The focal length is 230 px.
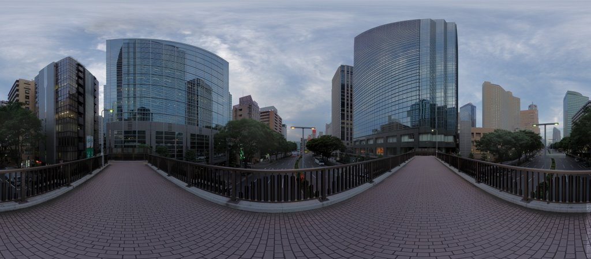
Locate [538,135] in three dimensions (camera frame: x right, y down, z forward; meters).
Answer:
(52.59, 1.31, 49.91)

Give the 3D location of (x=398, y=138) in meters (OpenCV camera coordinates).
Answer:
(27.40, 2.38, 61.25)

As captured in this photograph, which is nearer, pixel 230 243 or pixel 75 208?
pixel 230 243

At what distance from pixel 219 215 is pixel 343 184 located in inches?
134

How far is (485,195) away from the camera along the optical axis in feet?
22.0

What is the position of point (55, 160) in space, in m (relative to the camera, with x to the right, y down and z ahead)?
(-45.04, 5.80, 43.25)

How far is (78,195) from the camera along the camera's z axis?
22.8 ft

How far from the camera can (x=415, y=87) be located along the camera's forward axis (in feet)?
193

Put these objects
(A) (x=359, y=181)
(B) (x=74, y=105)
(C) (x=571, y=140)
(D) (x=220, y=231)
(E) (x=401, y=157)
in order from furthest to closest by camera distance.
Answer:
(B) (x=74, y=105) → (C) (x=571, y=140) → (E) (x=401, y=157) → (A) (x=359, y=181) → (D) (x=220, y=231)

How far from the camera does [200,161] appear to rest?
52.7 metres

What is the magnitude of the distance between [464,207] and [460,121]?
3262 inches

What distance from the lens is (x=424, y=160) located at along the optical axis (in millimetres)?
21922

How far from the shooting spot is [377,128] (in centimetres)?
7175

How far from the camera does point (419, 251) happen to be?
11.2 ft

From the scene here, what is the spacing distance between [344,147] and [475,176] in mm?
57381

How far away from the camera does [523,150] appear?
147 ft

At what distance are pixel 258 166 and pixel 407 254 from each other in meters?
59.2

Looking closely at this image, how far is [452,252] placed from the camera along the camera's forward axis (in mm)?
3389

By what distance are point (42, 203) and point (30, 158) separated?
6298 cm

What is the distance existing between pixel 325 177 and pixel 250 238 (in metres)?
2.58

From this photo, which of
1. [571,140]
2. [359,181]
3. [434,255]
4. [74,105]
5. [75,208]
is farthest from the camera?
[74,105]

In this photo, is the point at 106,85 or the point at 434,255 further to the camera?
the point at 106,85
